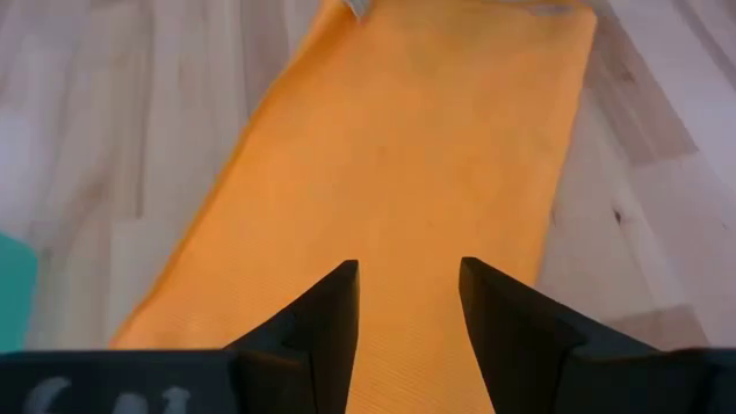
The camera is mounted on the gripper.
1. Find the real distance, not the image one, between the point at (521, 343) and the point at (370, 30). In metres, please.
About 0.251 m.
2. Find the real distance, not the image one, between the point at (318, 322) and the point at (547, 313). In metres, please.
About 0.042 m.
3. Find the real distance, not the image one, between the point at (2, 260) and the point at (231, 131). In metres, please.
About 0.152 m.
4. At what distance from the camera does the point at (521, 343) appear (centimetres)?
About 6.9 cm.
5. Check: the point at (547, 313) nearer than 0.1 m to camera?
Yes.
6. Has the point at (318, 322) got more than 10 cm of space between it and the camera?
No.
